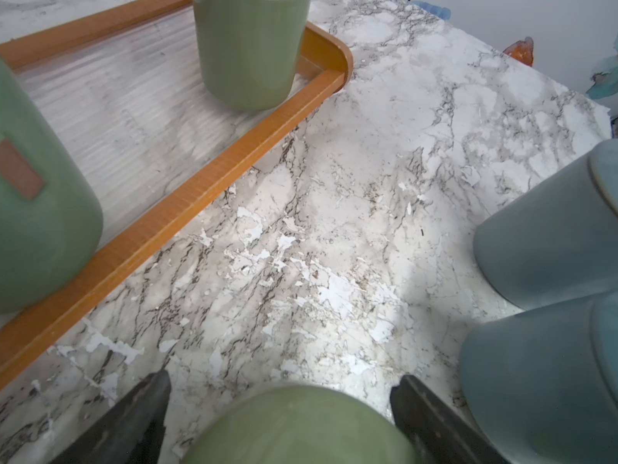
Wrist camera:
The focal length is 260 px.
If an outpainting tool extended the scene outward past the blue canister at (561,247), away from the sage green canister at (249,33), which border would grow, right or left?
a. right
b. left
a

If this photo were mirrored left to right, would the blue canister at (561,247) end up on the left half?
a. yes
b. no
a

